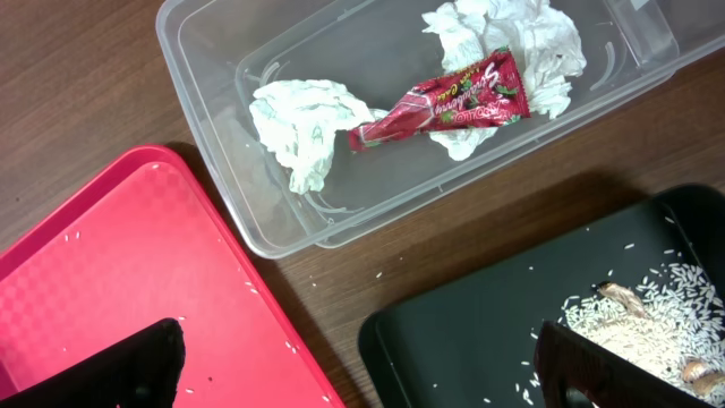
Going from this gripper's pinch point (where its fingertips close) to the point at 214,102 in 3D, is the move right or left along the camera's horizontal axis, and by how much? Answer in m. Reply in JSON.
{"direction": "left", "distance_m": 0.102}

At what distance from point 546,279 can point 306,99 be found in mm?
240

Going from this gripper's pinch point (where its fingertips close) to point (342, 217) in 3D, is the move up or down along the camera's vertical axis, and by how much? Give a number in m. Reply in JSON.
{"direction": "up", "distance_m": 0.023}

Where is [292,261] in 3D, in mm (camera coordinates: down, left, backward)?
(51, 58, -322)

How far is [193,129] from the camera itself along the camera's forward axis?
0.763 ft

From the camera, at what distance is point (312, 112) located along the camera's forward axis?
0.297 metres

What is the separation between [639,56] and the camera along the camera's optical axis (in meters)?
0.284

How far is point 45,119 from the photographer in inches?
14.50

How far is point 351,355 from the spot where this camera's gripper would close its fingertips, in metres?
0.236

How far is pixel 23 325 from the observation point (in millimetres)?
362

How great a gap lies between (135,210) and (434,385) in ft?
1.027

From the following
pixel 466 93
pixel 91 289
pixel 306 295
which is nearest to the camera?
pixel 466 93

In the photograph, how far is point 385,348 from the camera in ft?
1.003

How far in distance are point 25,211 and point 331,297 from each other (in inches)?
12.82

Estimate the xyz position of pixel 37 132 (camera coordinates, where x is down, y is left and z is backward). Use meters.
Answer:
(-0.072, 0.326, -0.369)

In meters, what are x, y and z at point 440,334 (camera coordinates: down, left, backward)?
(0.108, -0.066, -0.300)

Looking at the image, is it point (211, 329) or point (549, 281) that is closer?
point (549, 281)

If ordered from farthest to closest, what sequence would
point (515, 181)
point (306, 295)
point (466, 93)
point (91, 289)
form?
point (91, 289) > point (306, 295) > point (515, 181) > point (466, 93)

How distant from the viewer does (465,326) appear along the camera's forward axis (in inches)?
11.69

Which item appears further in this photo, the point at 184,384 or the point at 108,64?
the point at 108,64

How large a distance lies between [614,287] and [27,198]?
542 millimetres

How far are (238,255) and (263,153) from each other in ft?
0.303

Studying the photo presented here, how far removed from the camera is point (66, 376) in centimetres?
6.3

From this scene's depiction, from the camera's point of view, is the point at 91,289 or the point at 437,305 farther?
the point at 91,289

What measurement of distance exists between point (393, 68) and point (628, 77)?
184 mm

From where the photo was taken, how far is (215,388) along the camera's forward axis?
12.90 inches

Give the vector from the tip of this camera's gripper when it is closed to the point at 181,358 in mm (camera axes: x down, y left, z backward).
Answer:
(7, 47, -2)
